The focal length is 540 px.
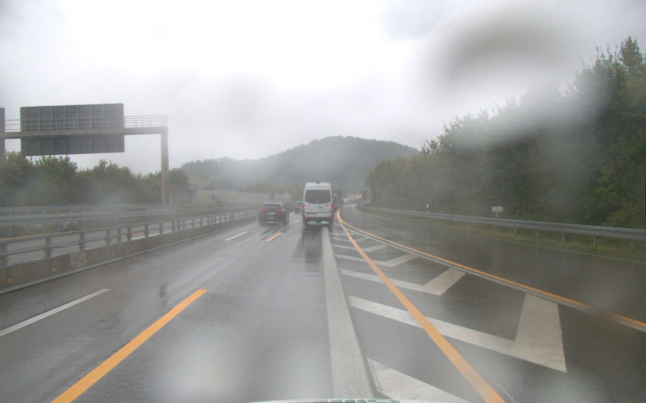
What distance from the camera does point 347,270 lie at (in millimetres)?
12166

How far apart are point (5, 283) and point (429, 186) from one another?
44.4 m

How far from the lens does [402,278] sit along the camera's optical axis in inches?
421

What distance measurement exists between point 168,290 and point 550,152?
2075 cm

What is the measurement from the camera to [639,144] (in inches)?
825

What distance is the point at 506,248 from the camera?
1024 inches

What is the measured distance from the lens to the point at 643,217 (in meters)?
21.2

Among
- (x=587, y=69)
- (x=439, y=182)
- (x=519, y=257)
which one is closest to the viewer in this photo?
(x=587, y=69)

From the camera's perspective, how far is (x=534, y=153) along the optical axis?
95.7ft

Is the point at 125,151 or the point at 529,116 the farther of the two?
the point at 125,151

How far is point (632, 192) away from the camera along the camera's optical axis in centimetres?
2219

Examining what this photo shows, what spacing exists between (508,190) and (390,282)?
24.0 metres

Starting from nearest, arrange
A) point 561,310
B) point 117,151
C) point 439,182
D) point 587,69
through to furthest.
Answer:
point 561,310
point 587,69
point 439,182
point 117,151

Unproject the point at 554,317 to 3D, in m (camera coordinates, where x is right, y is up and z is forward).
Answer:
(2.99, -1.51, 7.18)

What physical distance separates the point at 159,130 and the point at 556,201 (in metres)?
34.2

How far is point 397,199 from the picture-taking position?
230ft

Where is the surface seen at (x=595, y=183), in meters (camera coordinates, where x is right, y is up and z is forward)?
(11.77, 0.64, 23.91)

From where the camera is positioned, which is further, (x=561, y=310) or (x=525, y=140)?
(x=525, y=140)

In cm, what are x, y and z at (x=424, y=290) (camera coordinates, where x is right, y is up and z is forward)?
(169, -156, 955)

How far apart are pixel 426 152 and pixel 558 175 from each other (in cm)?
2751

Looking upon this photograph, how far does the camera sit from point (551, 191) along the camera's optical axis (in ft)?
89.7

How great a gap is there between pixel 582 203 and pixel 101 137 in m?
40.6

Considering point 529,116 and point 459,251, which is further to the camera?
point 529,116
